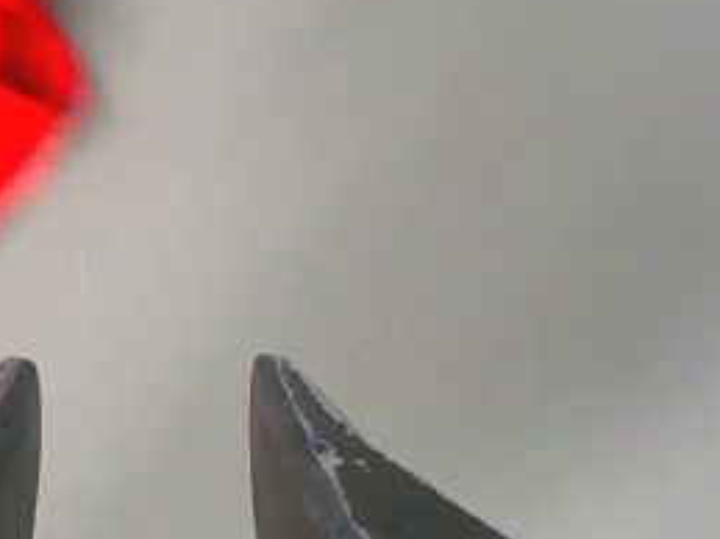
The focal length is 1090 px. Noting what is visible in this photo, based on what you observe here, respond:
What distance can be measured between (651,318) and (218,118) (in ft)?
0.444

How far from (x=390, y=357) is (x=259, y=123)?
7.9 centimetres

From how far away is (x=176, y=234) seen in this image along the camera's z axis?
33.4cm

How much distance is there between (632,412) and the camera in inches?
12.27

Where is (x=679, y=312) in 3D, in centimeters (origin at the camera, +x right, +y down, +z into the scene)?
(8.3, 1.1, 30.9)

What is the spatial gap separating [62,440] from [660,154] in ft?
0.650

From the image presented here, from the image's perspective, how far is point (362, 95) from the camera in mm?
322

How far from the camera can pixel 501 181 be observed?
31.6 centimetres

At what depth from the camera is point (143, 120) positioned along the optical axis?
335 millimetres

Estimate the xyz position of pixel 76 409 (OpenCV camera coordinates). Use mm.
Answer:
(-91, 45, 342)

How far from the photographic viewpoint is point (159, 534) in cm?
33.8

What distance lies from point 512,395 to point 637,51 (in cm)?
10.0

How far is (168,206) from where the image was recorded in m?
0.334

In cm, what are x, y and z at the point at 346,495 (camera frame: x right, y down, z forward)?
(-0.2, 2.0, 9.8)

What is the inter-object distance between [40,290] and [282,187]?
0.087m

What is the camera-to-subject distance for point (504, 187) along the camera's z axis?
315 millimetres

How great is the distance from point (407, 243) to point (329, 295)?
2.8 centimetres

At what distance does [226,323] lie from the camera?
0.332 m
